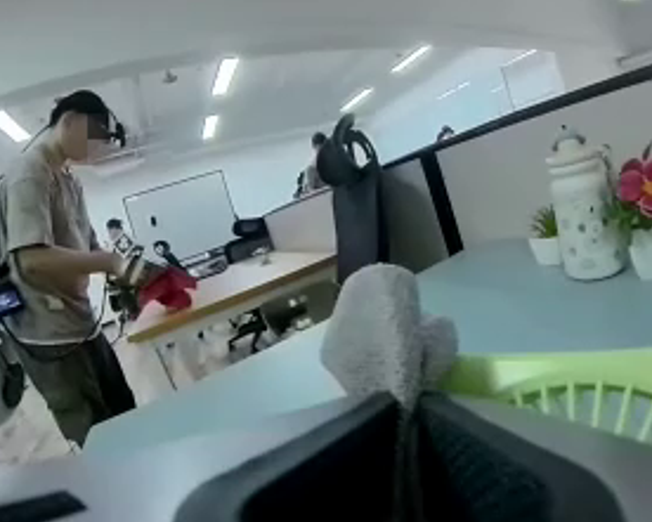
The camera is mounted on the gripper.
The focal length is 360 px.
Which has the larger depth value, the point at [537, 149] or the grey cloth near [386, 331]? The point at [537, 149]
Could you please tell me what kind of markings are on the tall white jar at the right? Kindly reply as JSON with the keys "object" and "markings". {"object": "tall white jar", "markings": "grey spots"}
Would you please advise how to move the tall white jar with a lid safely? Grip gently and keep upright
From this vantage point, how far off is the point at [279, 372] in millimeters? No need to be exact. 468 mm
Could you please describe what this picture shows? A gripper holds a piece of grey cloth above a pale blue table in an office-like room, with a white jar, potted plants and a green basket at the right and a person in a cap handling something red at a desk on the left.
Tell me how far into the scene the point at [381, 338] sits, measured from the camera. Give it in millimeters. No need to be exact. 116 mm
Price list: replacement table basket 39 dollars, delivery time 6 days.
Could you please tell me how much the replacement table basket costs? 39 dollars
